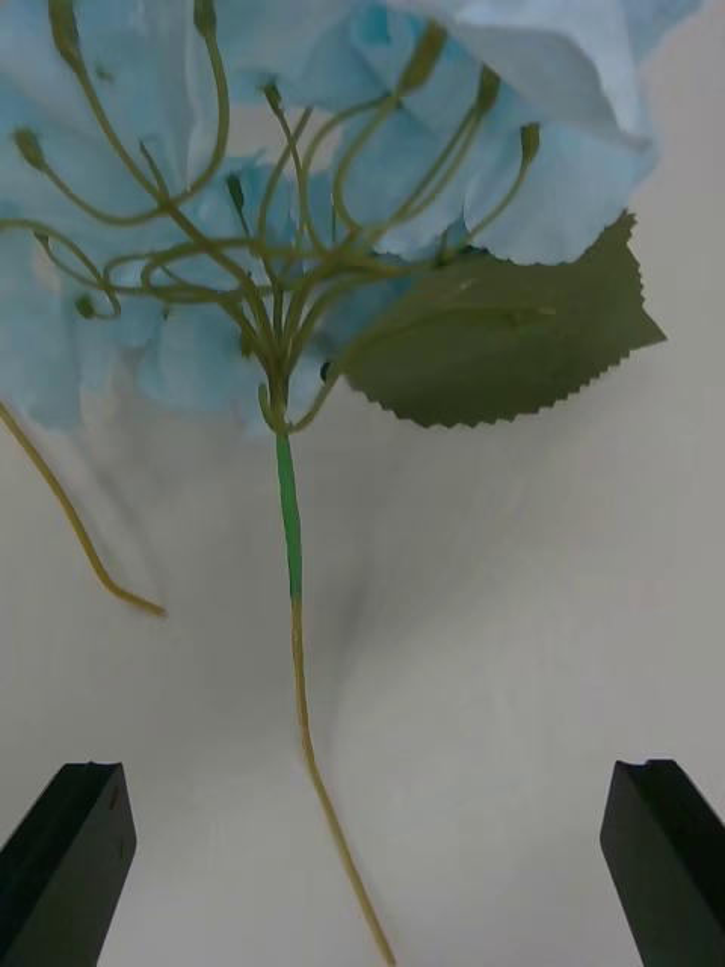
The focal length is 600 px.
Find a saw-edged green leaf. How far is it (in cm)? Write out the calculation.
Pixel: (499, 340)
Edges: (345, 375), (641, 295)
Span in pixels = sqrt((641 - 345)^2 + (375 - 295)^2) = 307 px
Actual span: about 9.7 cm
Distance from the camera = focal length * actual span / span in pixels = 600 * 9.7 / 307 = 19.0 cm
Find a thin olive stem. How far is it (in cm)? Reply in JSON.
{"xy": [293, 605], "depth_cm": 19.3}
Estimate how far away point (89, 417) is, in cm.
19.8
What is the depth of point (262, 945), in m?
0.192
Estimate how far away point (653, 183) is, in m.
0.188
